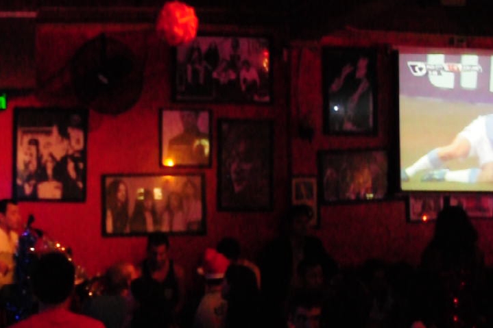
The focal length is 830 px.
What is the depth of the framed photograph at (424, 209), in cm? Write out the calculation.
Endpoints: (405, 204), (448, 204)
Real size ≈ 40.7 cm
Size in pixels = 448 − 405 = 43 px
Distance = focal length × real size ÷ size in pixels = 830 × 40.7 ÷ 43 = 785.6 cm
